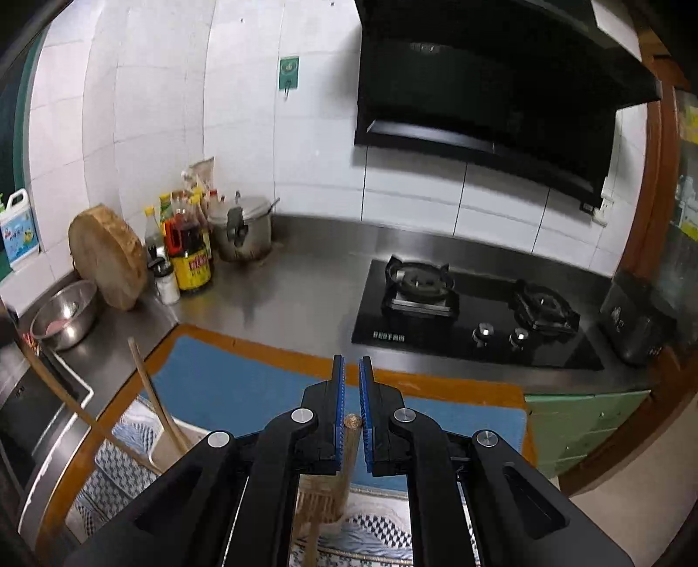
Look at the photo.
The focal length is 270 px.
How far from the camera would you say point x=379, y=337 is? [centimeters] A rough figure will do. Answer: 60 centimeters
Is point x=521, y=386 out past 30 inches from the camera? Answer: no
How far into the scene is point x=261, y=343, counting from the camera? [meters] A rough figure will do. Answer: 0.56 meters
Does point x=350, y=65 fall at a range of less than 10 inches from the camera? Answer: no
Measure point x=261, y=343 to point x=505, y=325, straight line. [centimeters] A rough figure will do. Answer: 63 centimeters
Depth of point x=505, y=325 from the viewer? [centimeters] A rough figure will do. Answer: 65 centimeters
